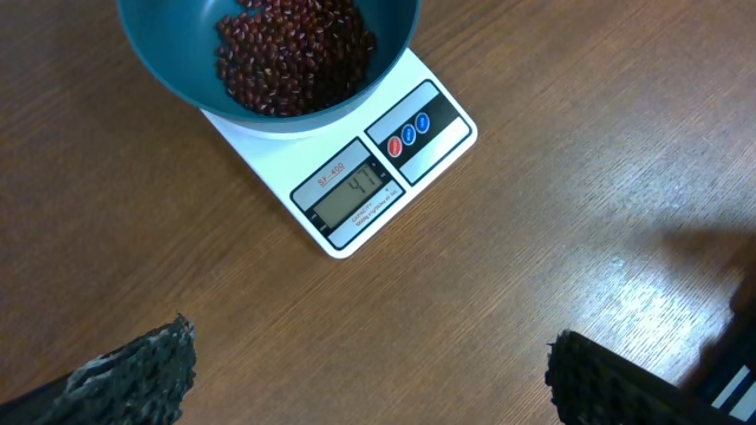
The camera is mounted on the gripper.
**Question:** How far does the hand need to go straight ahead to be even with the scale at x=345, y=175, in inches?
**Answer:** 7.8 in

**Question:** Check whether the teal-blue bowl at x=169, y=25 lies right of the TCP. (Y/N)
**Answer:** N

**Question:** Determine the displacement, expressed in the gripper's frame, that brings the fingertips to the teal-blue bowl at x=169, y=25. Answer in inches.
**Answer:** Left: 5.2 in, up: 2.9 in, forward: 7.8 in

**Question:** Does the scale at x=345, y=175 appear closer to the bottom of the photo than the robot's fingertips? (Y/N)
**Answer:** N

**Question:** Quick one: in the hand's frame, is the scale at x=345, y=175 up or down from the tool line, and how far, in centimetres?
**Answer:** Down: 2.8 cm

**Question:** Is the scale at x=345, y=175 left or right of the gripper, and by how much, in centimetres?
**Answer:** Left: 2.4 cm

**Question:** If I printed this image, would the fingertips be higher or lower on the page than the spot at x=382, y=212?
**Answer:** Lower

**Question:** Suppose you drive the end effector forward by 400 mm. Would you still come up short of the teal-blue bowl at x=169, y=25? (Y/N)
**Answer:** N

